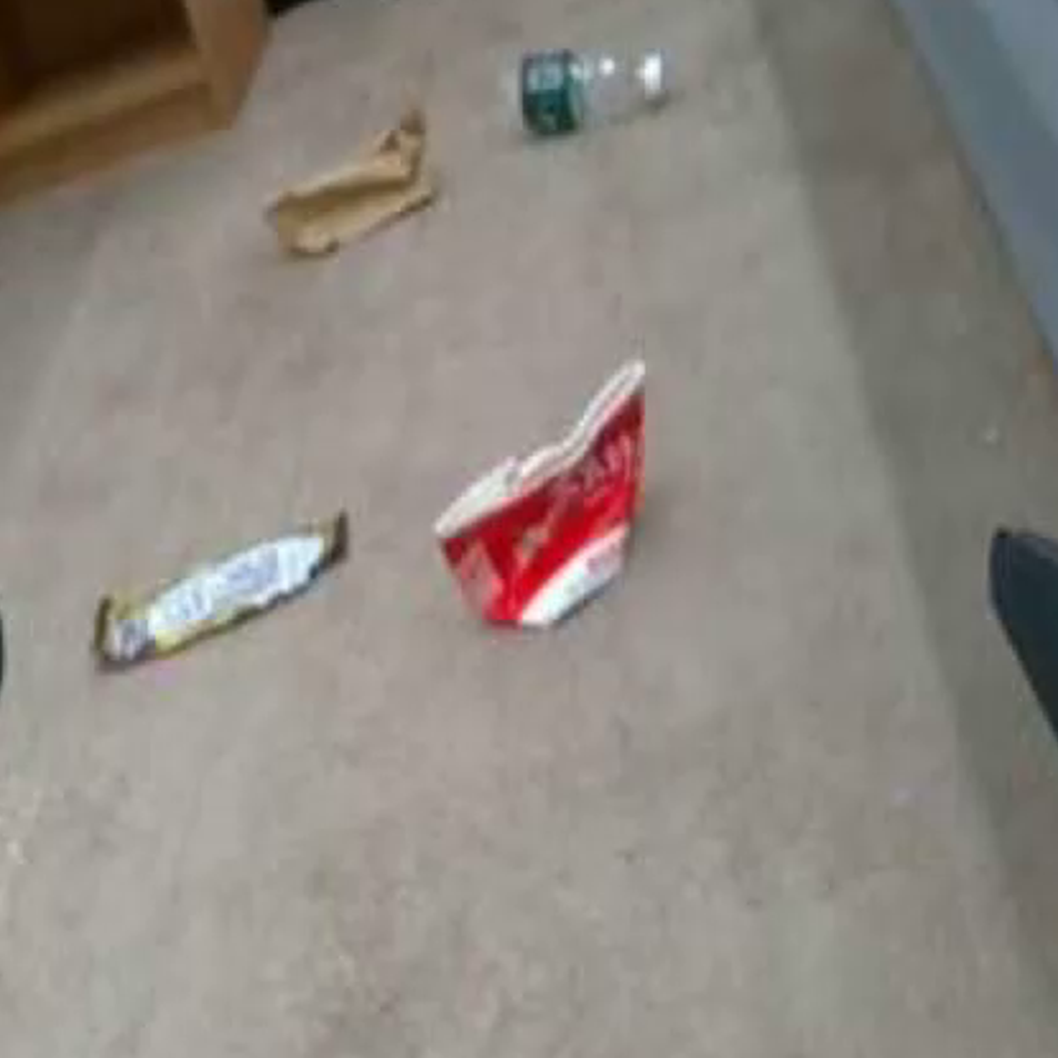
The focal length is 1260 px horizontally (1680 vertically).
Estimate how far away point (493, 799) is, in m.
0.748
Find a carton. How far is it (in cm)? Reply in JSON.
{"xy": [549, 516], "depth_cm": 82.9}
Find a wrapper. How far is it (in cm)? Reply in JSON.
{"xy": [215, 590], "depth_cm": 97.1}
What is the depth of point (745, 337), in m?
0.979
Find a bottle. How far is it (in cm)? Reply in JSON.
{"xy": [590, 87], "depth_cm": 131.0}
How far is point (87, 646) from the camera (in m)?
0.989
